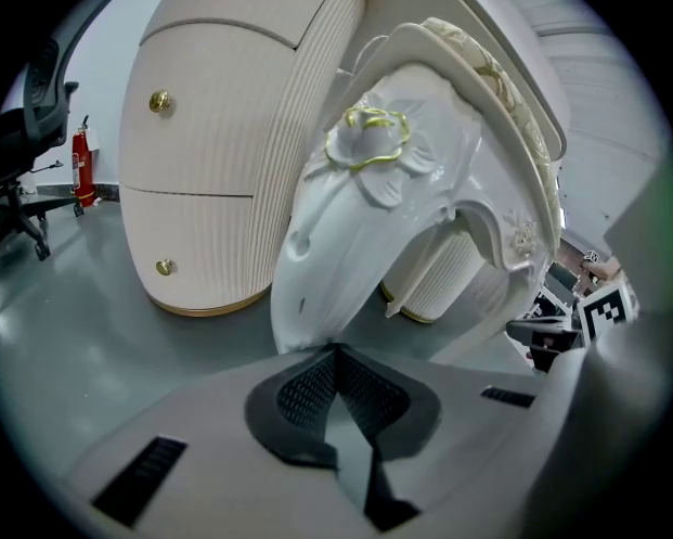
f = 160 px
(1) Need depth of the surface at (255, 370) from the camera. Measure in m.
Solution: Approx. 0.071 meters
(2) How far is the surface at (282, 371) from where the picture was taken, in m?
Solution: Approx. 0.071 meters
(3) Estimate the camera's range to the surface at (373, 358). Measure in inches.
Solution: Approx. 3.5 inches
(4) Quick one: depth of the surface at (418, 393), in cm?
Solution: Approx. 5.3 centimeters
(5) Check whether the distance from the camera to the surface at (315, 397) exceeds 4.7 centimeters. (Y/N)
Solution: Y
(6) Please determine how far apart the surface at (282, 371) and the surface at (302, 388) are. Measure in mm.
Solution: Approx. 14 millimeters
